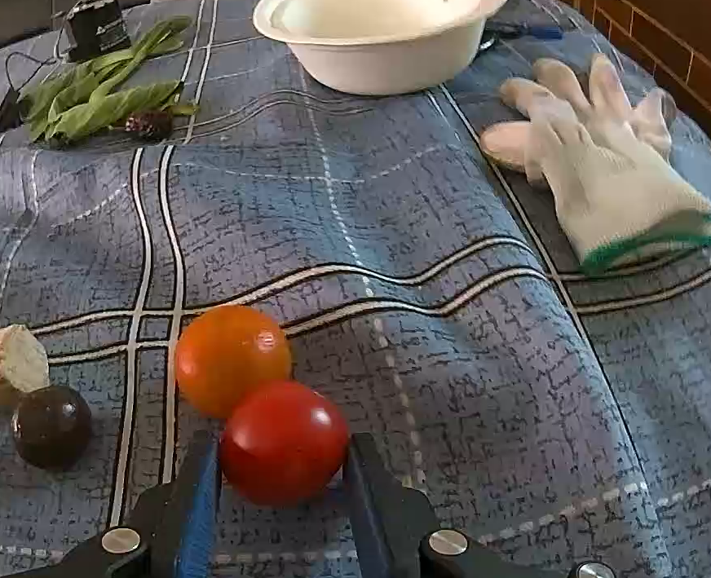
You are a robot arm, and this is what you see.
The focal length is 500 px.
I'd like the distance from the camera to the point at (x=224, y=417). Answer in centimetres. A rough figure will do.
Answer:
13
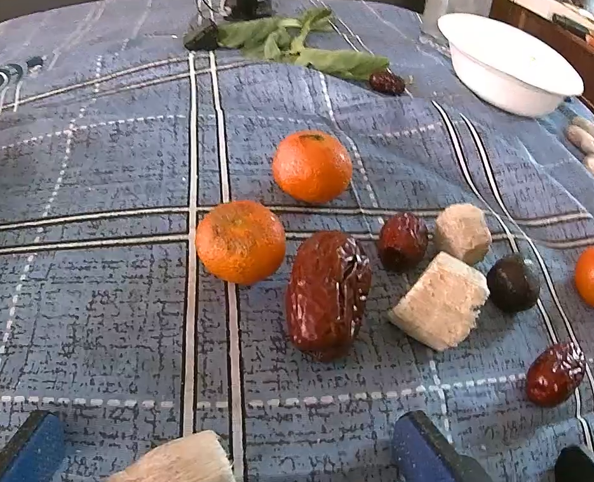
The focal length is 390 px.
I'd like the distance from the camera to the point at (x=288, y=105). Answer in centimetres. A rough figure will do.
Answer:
24
